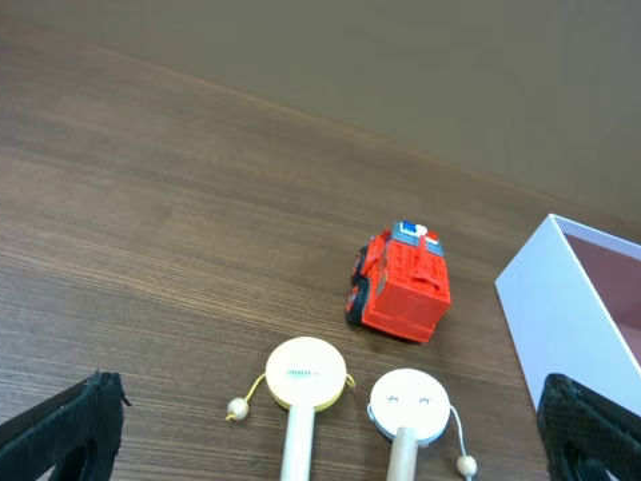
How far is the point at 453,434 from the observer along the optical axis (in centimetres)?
28.4

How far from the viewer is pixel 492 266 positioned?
1.497 ft

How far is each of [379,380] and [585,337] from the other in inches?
5.93

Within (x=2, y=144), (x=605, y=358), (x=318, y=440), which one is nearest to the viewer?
(x=318, y=440)

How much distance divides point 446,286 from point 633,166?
541 mm

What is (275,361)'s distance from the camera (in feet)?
0.895

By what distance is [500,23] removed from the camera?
530 mm

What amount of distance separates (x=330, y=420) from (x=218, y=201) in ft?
0.718

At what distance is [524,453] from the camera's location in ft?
0.949

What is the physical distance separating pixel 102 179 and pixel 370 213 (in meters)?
0.255

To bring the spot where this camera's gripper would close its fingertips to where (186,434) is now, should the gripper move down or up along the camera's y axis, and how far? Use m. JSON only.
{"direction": "down", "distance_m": 0.070}

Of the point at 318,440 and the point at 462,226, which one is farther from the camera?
the point at 462,226

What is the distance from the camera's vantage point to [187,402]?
24.7 centimetres

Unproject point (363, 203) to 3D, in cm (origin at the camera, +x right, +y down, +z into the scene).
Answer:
(4.7, -4.0, 47.0)

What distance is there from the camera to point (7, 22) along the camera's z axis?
537 mm

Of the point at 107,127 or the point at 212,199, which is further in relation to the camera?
the point at 107,127

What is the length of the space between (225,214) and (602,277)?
365 millimetres

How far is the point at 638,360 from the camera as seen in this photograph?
0.410 meters

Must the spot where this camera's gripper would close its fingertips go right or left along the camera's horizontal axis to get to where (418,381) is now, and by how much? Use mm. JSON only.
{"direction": "right", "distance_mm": 63}

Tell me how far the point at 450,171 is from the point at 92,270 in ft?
1.564

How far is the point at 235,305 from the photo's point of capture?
0.311 metres

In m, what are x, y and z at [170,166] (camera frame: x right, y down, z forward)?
(-0.142, -0.070, 0.414)

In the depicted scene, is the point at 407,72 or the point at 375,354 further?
the point at 407,72

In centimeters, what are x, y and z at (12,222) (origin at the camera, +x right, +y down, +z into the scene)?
(-21.5, -1.3, 30.7)

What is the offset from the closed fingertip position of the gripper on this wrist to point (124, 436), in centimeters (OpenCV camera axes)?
(-10.2, 6.7, 12.9)

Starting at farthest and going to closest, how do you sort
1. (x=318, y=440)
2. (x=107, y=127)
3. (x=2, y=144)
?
1. (x=107, y=127)
2. (x=2, y=144)
3. (x=318, y=440)

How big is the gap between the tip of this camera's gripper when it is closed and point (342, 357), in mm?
215
